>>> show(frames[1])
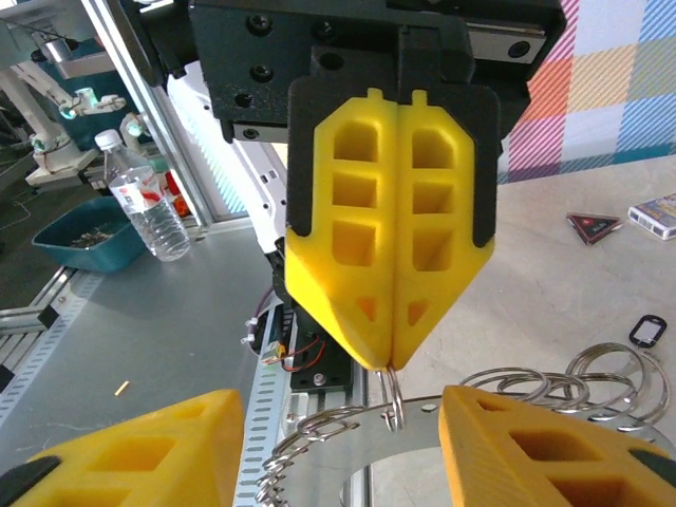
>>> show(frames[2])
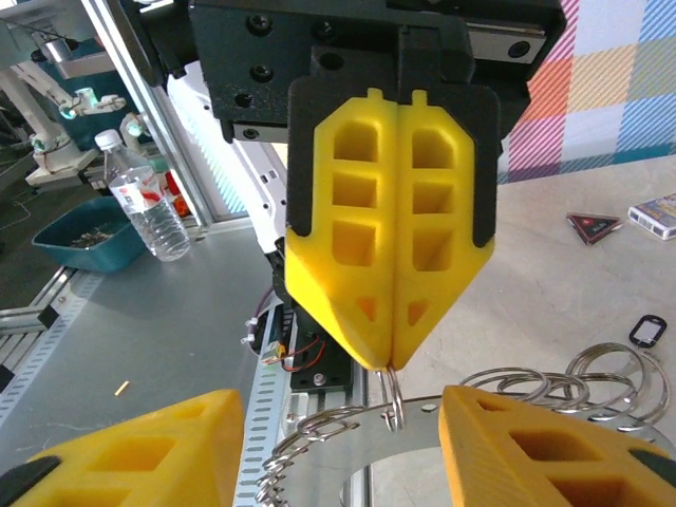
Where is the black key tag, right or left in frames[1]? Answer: right
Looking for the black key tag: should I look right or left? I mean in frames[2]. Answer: right
